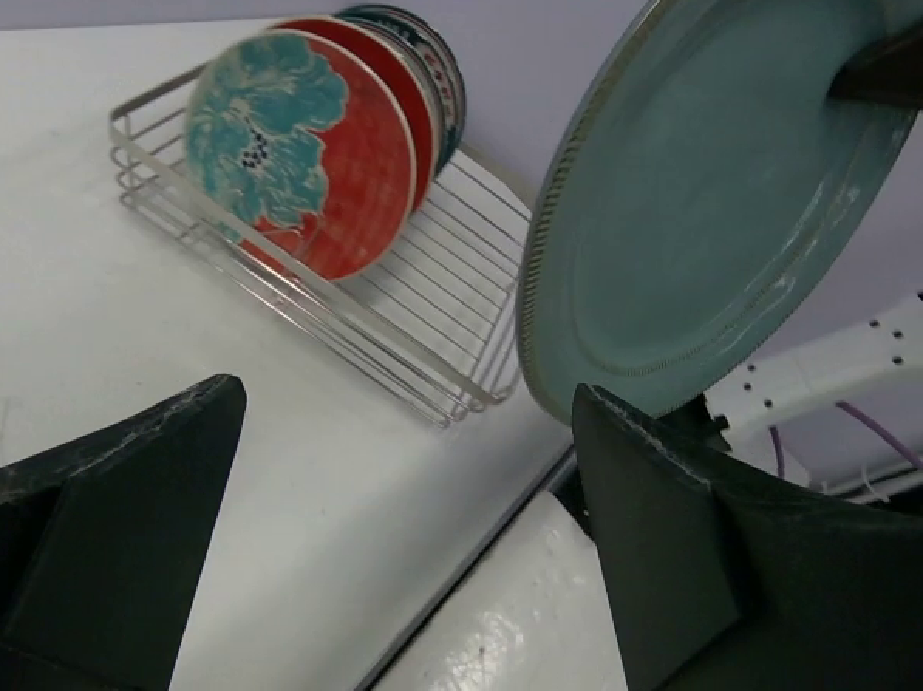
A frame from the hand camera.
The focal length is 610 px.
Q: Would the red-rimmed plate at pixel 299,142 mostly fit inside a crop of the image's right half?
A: No
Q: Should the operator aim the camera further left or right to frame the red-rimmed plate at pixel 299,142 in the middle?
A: Left
